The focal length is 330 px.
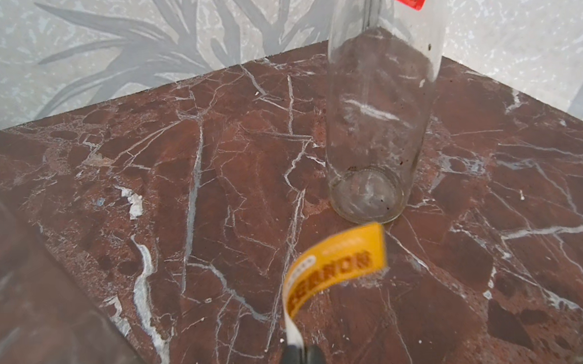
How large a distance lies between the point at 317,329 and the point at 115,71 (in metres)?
0.475

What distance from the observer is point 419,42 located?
0.602 feet

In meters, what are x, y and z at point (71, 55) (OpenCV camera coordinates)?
(-0.312, -0.168, 0.472)

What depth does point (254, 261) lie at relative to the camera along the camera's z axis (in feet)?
0.867

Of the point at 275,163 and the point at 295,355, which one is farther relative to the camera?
the point at 275,163

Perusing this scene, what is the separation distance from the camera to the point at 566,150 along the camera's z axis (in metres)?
0.331

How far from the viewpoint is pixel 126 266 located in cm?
26.9

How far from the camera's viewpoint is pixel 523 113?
0.382 meters

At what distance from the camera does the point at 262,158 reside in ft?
1.158

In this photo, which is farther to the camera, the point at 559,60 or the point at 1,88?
the point at 1,88

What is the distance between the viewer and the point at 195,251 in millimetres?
274

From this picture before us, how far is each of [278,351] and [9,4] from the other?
0.502 meters

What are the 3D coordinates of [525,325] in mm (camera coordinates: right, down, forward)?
(153, 88, 216)

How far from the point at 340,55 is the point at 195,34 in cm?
39.9

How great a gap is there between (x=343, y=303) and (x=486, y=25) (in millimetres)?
429

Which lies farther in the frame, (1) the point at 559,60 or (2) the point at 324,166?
(1) the point at 559,60

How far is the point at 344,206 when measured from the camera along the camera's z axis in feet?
0.918

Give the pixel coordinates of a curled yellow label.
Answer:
(332, 267)
